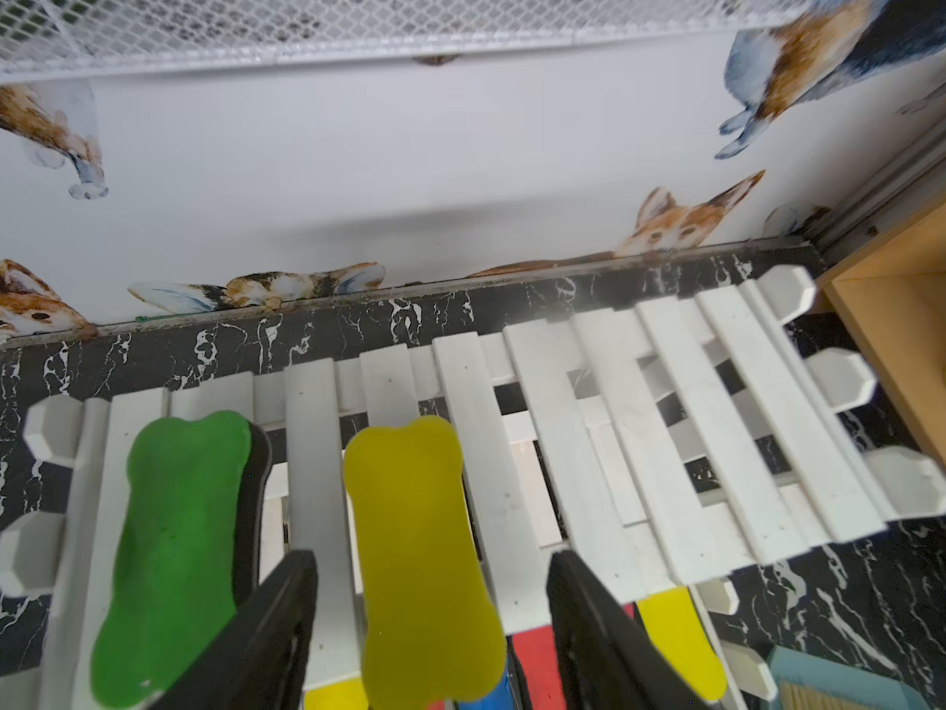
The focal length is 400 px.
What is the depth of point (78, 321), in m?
0.479
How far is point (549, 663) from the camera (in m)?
0.222
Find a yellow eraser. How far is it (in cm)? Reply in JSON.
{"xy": [420, 523], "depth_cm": 11.0}
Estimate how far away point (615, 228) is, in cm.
50.5
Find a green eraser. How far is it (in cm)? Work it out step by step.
Location: (174, 553)
Edge pixels: (117, 550), (232, 571)
Span in the image = sqrt((232 - 117)**2 + (571 - 550)**2) = 117 px
True span ~ 3.3 cm
Distance from the camera = focal length * true span / span in the image = 400 * 3.3 / 117 = 11.3 cm
